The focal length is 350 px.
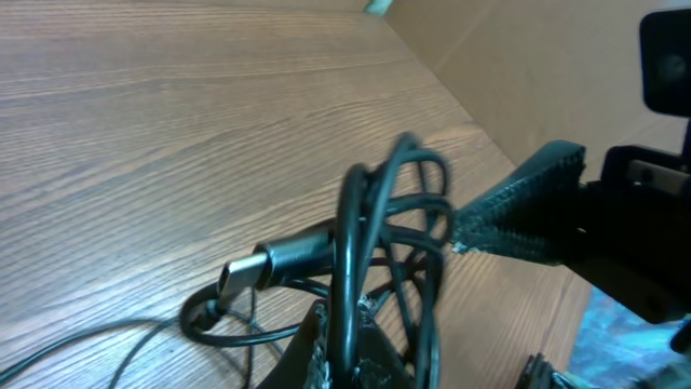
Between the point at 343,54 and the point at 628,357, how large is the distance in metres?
0.955

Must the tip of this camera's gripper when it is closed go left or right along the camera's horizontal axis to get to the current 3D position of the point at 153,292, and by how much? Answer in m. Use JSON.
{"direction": "left", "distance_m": 0.174}

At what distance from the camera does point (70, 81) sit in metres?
0.387

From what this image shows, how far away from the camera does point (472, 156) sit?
748mm

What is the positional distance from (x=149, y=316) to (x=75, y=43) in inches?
13.51

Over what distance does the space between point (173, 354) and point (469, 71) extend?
0.805m

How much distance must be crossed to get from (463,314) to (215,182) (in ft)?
1.222

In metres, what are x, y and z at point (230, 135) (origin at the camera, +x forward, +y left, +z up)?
(0.457, 0.151, 0.077)

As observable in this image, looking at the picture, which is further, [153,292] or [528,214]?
[153,292]

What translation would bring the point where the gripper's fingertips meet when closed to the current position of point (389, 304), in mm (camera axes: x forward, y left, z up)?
(341, -54, -102)

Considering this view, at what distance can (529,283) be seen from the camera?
60.1cm

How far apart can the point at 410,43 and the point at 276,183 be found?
0.634 meters

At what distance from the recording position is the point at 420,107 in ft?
2.456

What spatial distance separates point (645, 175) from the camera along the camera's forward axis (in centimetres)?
16.1

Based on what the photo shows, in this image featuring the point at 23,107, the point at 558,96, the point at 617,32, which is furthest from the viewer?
the point at 558,96

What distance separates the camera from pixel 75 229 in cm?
31.2

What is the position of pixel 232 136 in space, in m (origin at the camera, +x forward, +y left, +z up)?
(0.457, 0.148, 0.076)

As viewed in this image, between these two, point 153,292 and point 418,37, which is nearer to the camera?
point 153,292

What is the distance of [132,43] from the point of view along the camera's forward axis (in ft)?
1.505

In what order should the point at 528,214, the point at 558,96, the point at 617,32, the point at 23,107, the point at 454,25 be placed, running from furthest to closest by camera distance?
1. the point at 454,25
2. the point at 558,96
3. the point at 617,32
4. the point at 23,107
5. the point at 528,214

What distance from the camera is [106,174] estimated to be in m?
0.351

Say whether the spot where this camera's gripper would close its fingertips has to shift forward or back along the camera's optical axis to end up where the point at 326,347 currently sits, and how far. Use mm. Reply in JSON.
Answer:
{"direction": "back", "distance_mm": 26}

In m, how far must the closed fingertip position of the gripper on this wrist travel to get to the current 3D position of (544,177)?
0.128

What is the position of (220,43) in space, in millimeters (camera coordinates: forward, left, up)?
(545, 196, 236)

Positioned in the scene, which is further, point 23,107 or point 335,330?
point 23,107

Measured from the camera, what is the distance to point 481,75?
0.808 metres

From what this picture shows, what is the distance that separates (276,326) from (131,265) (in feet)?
0.486
